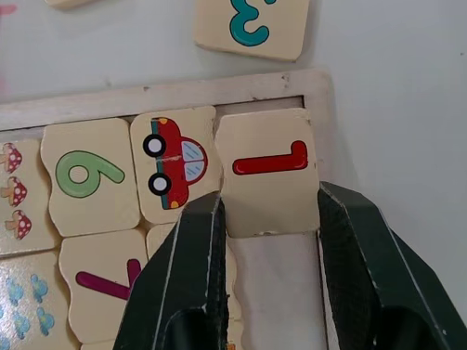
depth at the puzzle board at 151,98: 11.3 cm
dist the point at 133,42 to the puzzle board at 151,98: 1.8 cm
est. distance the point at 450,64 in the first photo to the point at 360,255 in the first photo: 8.5 cm
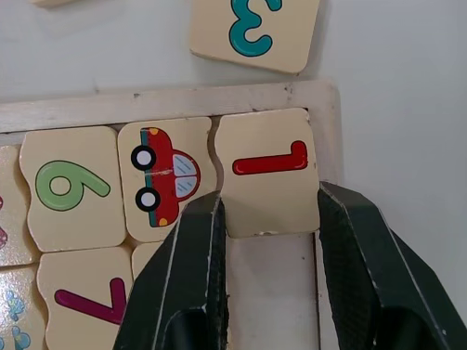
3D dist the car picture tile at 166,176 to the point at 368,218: 5.6 cm
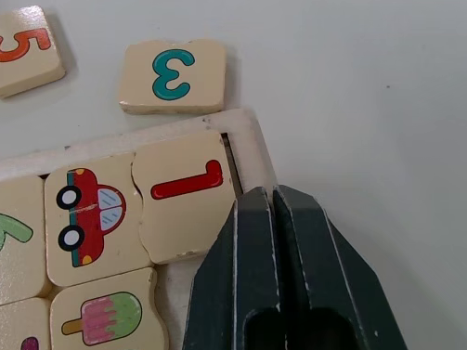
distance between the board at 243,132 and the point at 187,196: 2.7 cm
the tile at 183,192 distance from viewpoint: 10.1 cm
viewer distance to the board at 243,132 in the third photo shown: 11.2 cm
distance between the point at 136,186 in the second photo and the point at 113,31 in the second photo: 4.5 cm
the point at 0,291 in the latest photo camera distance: 9.3 cm
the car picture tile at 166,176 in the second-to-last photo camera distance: 10.5 cm
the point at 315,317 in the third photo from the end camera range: 12.3 cm
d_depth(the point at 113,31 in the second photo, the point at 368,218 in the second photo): 2.6 cm
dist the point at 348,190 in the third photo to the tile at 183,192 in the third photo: 4.7 cm
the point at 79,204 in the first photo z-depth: 11.3 cm
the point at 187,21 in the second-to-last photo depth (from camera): 10.4 cm
